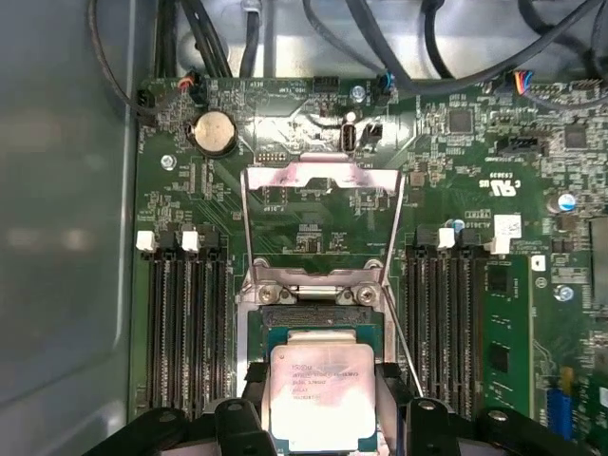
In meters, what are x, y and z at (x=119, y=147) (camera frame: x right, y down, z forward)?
(-0.086, -0.040, 0.176)

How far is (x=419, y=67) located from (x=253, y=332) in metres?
0.164

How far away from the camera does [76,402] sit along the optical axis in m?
0.144

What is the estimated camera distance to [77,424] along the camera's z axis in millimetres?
146

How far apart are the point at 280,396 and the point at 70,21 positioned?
16.5cm

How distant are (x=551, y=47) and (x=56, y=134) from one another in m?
0.237

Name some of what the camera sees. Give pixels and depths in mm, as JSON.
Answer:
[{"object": "cpu cover", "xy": [322, 170], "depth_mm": 138}]

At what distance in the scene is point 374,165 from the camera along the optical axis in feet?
0.615

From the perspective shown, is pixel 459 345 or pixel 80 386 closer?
pixel 80 386

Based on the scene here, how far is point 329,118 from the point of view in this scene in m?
0.189

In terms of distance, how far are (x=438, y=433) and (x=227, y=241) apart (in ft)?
0.408

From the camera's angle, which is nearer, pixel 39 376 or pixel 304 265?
pixel 39 376

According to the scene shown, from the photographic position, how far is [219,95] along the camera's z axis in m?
0.190

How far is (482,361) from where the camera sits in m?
0.175

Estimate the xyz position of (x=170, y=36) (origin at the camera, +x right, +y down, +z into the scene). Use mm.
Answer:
(-73, -109, 207)

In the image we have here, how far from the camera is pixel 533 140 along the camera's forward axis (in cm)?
17.7

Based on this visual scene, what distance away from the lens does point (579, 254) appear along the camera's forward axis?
7.23 inches

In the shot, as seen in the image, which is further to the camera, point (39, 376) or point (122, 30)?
point (122, 30)
